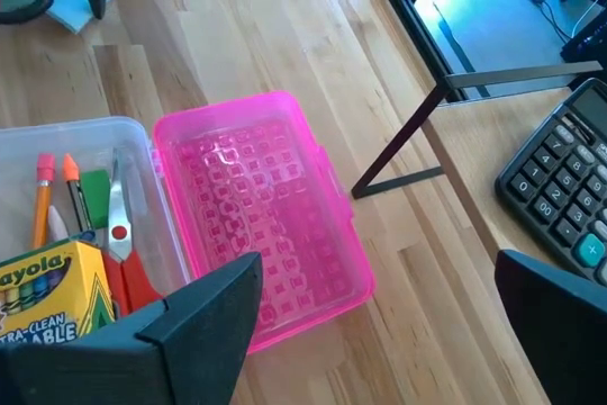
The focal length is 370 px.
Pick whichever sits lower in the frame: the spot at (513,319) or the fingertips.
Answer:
the spot at (513,319)
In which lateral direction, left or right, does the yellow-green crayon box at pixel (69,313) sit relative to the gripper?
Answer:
left
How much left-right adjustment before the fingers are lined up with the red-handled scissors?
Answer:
left: 17.3 centimetres
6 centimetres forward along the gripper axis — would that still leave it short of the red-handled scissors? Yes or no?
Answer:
yes
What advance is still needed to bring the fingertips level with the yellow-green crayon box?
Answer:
8.5 centimetres
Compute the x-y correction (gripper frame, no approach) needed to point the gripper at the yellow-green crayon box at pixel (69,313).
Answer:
left: 18.0 centimetres and down: 8.3 centimetres
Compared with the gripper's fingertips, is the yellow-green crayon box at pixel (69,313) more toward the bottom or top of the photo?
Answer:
bottom
